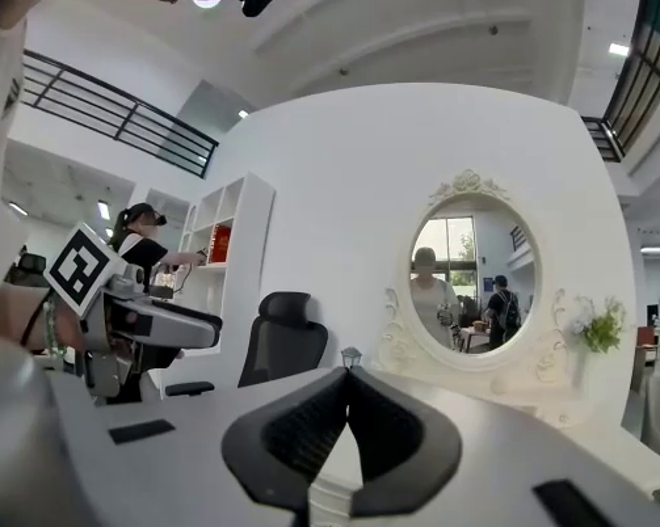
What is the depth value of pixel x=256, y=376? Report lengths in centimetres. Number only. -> 92.5
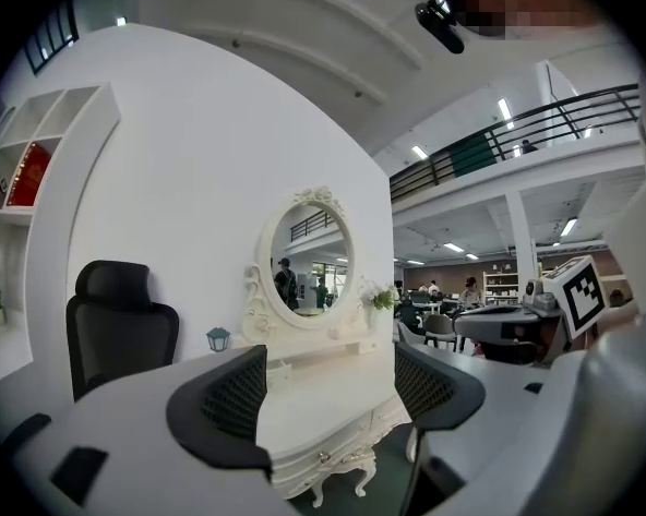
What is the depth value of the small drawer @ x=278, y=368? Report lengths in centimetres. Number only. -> 47.1
